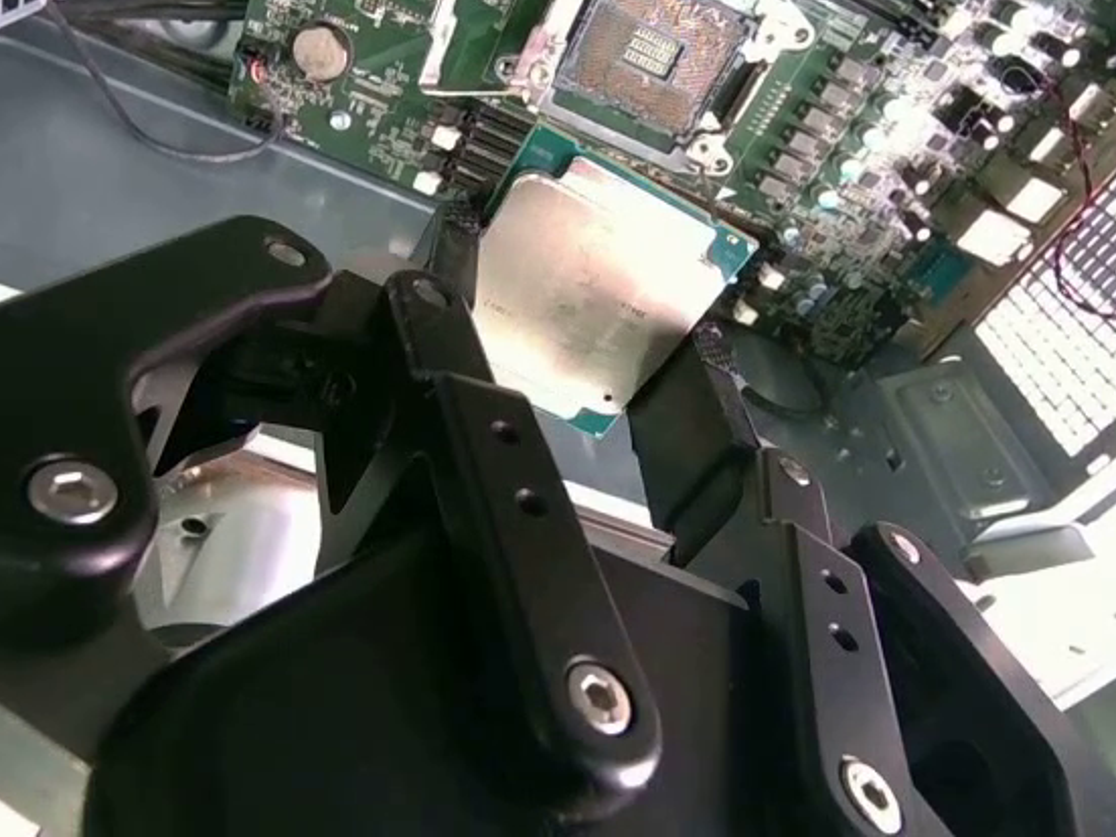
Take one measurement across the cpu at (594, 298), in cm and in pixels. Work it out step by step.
Physical span ≈ 4.3 cm
Opposite edges: (483, 231), (676, 347)
Span in pixels = sqrt((676 - 483)^2 + (347 - 231)^2) = 225 px
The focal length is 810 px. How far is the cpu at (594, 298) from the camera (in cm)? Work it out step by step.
Distance = focal length * physical span / span in pixels = 810 * 4.3 / 225 = 15.5 cm
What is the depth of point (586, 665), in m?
0.066
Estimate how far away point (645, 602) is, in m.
0.086
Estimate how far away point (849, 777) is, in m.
0.068
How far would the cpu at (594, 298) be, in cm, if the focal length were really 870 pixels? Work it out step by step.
Distance = focal length * physical span / span in pixels = 870 * 4.3 / 225 = 16.6 cm
